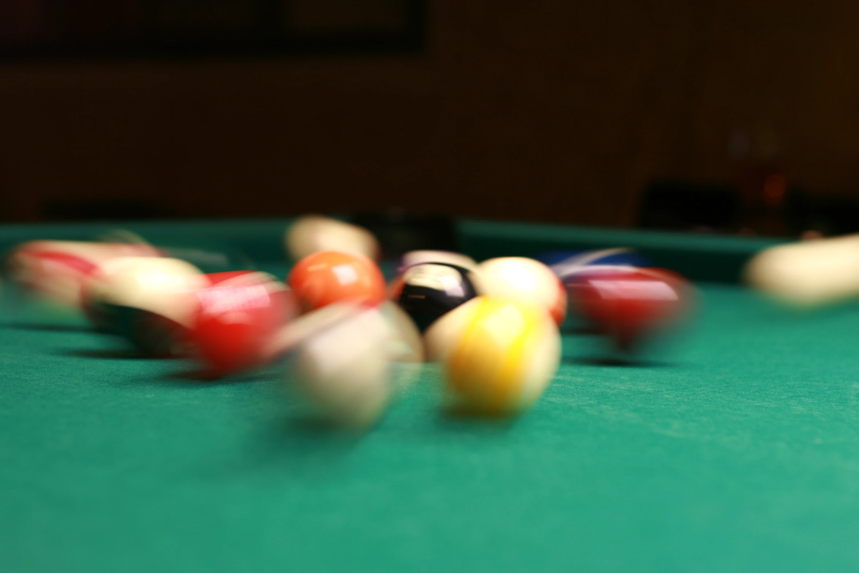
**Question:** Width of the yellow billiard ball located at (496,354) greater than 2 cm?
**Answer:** Yes.

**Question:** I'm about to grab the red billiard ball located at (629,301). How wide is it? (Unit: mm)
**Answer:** I'd say 48 mm.

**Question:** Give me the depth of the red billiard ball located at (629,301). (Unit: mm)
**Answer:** The camera is 692 mm from the red billiard ball located at (629,301).

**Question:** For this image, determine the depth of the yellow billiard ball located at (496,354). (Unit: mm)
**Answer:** Looks like 576 mm.

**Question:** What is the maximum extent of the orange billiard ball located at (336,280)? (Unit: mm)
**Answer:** That's around 58 mm.

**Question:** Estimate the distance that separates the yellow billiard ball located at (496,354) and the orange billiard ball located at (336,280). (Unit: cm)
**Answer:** About 17.7 cm, straight-line.

